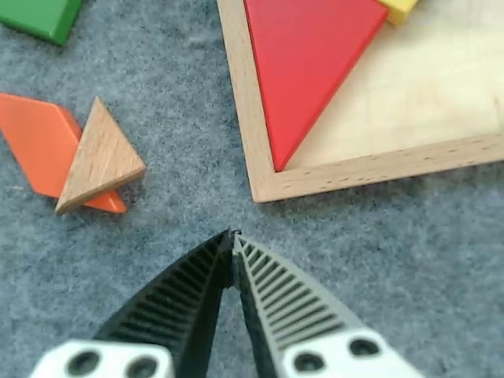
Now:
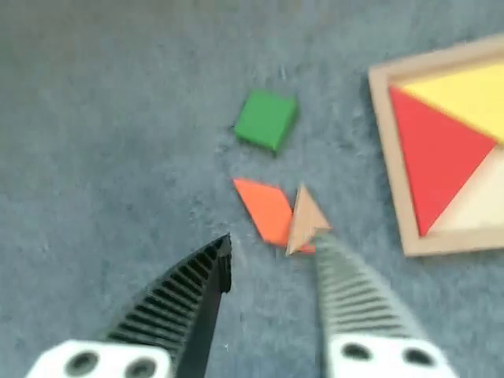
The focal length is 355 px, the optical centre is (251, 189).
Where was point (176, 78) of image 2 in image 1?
out of view
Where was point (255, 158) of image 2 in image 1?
[27, 58]
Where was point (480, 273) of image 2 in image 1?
[366, 223]
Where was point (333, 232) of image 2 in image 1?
[151, 175]
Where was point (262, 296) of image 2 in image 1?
[44, 286]
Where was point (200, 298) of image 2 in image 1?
on the gripper
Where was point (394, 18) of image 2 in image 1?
out of view
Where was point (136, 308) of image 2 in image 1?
on the gripper
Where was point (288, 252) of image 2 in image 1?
[62, 210]
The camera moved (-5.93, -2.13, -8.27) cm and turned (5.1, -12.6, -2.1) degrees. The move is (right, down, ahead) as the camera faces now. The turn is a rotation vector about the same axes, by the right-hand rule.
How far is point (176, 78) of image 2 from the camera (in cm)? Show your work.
In image 1: out of view, so can't triangulate
Estimated depth ≈ 28.8 cm
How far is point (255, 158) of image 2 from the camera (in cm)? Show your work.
In image 1: (27, 58)
Lens distortion: small
With the camera's turn undone = (27, 58) rotated by (-5.1, 12.6, 2.1) degrees = (132, 98)
Shift in x = 132 - 255 = -123 px
Pixels from centre = 132 - 251 = -119 px
Depth = (focal length · move right - pixels from centre · move ahead) / shift = (355 · (-5.93) - (-119) · (-8.27)) / (-123) = (-2105.15 - 984.13) / (-123) = -3089.28 / (-123) = 25.1 cm
